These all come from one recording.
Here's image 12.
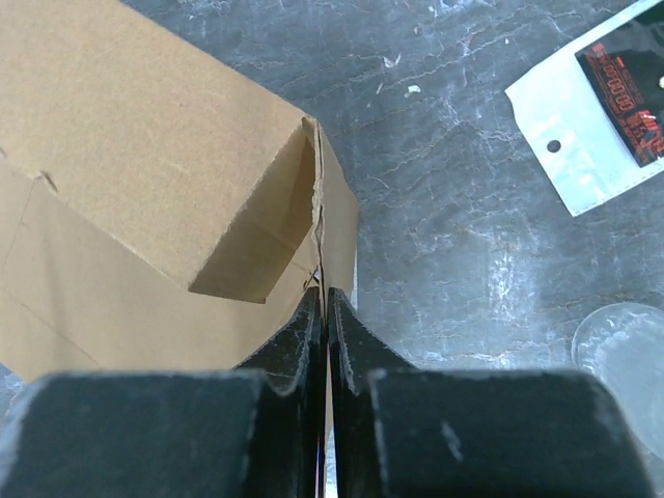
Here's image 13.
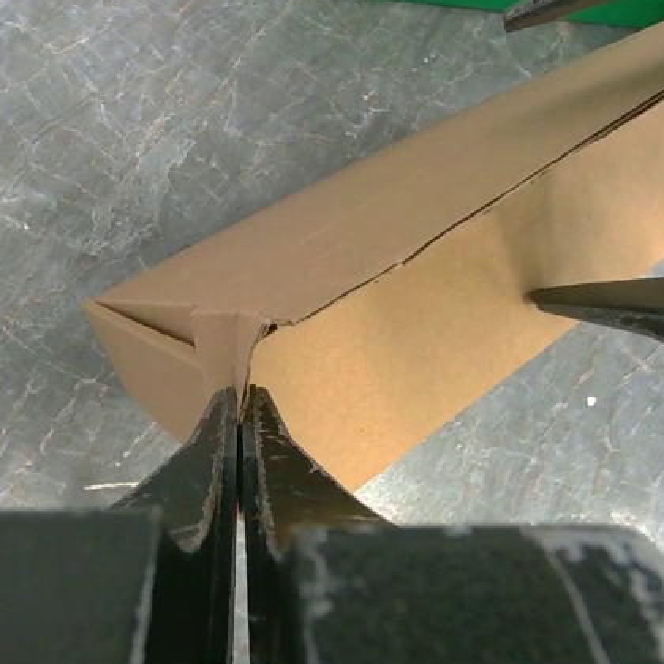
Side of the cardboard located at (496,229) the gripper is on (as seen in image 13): left
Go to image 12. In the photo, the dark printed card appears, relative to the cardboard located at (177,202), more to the right.
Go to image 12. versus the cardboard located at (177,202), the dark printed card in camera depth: farther
